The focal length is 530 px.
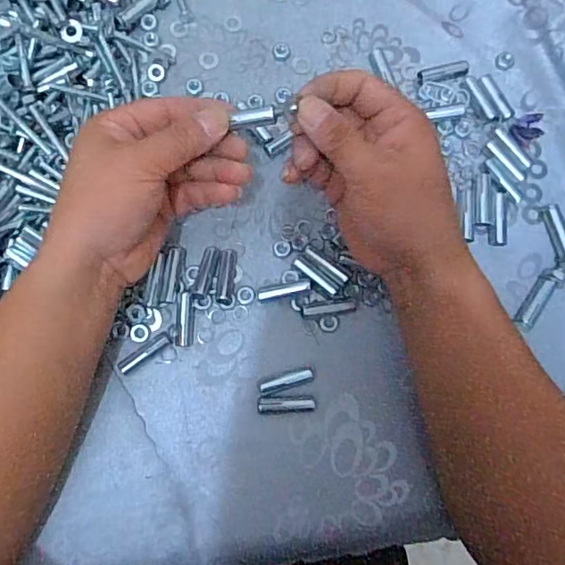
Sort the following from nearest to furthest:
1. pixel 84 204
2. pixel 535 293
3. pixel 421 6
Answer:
pixel 84 204 → pixel 535 293 → pixel 421 6

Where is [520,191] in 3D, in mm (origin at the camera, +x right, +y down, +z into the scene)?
(181, -70, 427)

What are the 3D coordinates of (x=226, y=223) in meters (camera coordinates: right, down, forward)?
(-0.044, -0.045, 0.405)

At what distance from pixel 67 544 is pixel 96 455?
5.9 cm

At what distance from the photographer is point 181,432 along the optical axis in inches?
14.57

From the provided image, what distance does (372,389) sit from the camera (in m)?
0.388

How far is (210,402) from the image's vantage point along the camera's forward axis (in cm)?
37.7

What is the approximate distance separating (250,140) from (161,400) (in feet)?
0.681

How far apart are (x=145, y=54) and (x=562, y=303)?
0.372m

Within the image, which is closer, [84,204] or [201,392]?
[84,204]

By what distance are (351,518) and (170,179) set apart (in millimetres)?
259

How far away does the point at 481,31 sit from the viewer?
0.452 metres

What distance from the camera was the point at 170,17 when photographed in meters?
0.431

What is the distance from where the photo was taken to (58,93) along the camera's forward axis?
39.1 centimetres

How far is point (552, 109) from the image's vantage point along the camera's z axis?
0.443 metres

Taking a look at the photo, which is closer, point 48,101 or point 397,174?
point 397,174

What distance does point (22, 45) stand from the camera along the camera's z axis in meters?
0.375

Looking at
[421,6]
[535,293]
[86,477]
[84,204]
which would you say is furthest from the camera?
[421,6]

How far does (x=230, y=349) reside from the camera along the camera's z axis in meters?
0.386

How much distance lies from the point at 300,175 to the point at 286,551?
25.5 cm

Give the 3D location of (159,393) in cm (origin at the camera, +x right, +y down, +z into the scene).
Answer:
(-8.8, 7.9, 37.4)

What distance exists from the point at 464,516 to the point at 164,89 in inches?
14.71

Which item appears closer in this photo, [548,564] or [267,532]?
[548,564]
